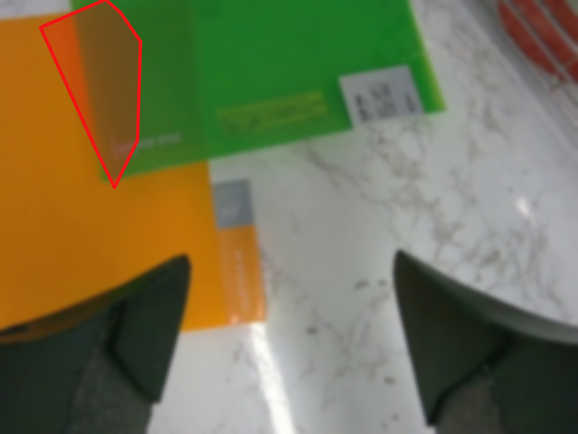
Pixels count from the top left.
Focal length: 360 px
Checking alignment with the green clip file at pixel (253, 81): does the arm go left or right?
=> left
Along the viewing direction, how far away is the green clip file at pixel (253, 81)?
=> around 327 millimeters
